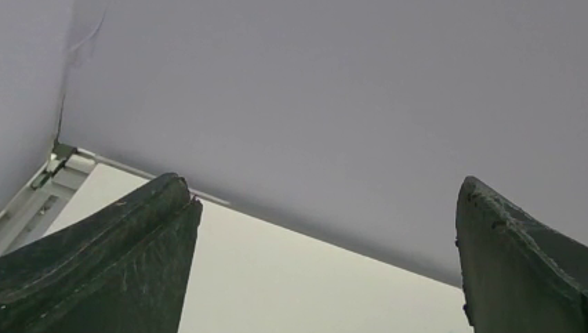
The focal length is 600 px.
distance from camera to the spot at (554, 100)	55.4 cm.
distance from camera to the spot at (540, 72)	54.1 cm.
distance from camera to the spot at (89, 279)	9.3 cm.
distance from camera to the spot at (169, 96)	65.9 cm.
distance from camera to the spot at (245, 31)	58.9 cm.
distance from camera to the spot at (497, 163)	61.4 cm.
